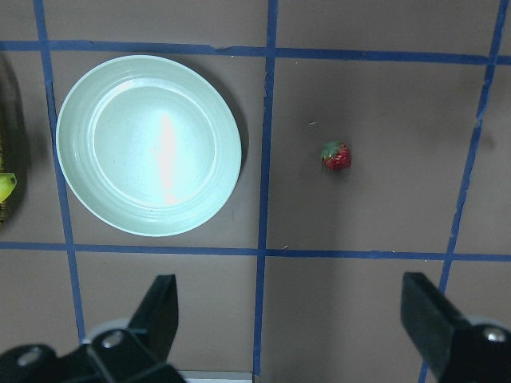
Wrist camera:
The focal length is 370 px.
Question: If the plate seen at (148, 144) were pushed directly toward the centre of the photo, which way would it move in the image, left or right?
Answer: right

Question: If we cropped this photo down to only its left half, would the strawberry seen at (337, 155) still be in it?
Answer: no

